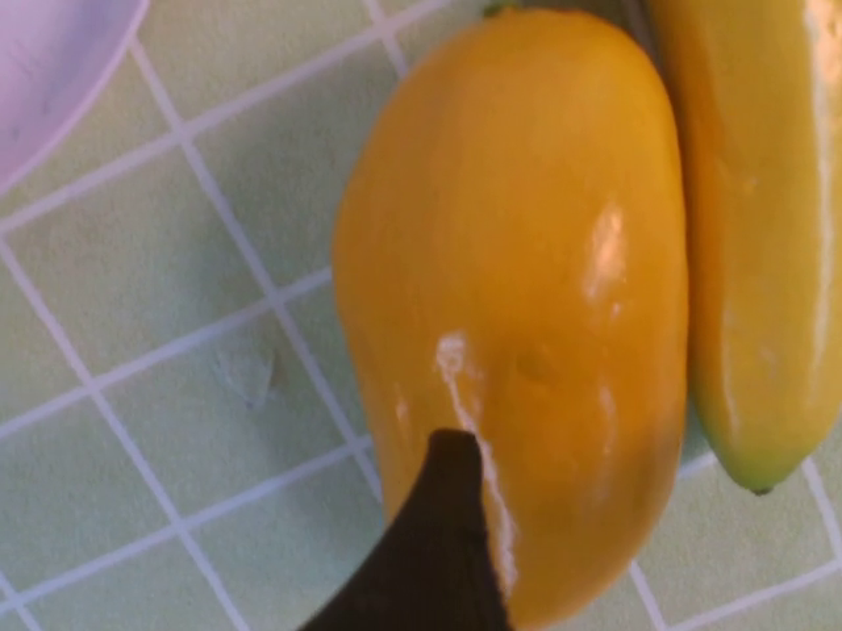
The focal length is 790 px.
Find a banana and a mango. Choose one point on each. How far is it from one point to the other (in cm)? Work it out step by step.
Banana: pixel (758, 235), depth ~ 14.1 cm
Mango: pixel (526, 288), depth ~ 12.3 cm
Difference across the image ~ 4.4 cm
Depth difference = 14.1 - 12.3 = 1.8 cm
Straight-line distance = sqrt(difference across the image**2 + depth difference**2) = sqrt(4.4**2 + 1.8**2) = 4.8 cm
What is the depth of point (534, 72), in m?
0.125
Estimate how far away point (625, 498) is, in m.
0.136
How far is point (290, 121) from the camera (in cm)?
17.2
